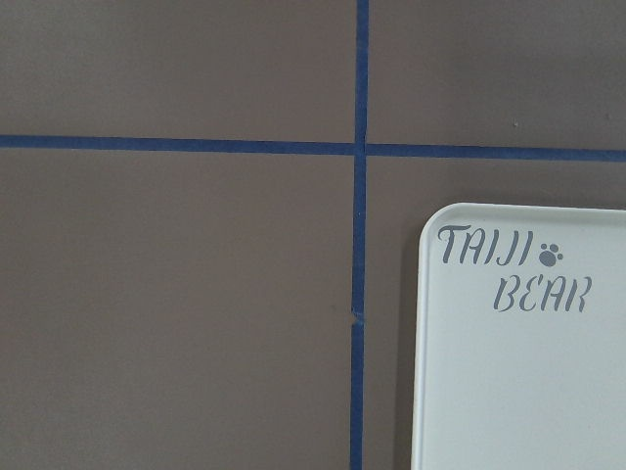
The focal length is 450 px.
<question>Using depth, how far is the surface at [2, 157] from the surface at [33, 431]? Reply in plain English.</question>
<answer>A string stretched from the surface at [2, 157] to the surface at [33, 431] would measure 21.6 cm.</answer>
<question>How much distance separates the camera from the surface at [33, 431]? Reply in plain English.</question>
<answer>Measured from the camera, the surface at [33, 431] is 35.5 cm away.</answer>
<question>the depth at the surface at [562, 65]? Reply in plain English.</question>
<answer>In camera coordinates, the surface at [562, 65] has a depth of 37.4 cm.</answer>
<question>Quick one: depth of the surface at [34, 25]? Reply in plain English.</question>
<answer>The z-distance from the camera to the surface at [34, 25] is 35.7 cm.</answer>
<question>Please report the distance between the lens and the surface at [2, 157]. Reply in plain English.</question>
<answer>The depth at the surface at [2, 157] is 35.5 cm.</answer>
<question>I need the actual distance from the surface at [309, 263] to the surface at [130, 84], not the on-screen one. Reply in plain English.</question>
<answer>In the real scene, the surface at [309, 263] and the surface at [130, 84] are separated by 20.1 cm, point to point.</answer>
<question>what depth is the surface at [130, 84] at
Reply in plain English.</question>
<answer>The range from the camera to the surface at [130, 84] is 36.0 cm.</answer>
